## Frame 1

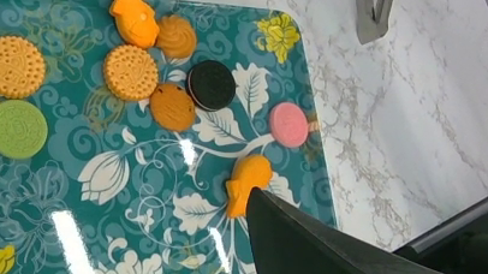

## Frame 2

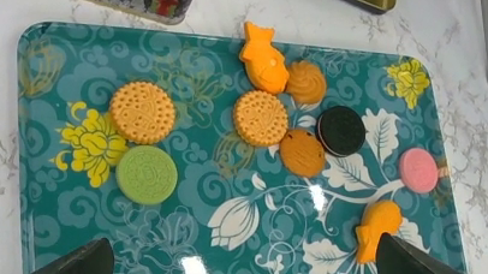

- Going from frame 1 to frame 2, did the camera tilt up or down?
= up
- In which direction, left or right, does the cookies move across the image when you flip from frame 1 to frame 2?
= right
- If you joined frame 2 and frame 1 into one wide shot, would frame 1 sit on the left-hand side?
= no
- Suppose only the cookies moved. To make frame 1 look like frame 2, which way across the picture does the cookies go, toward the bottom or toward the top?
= toward the bottom
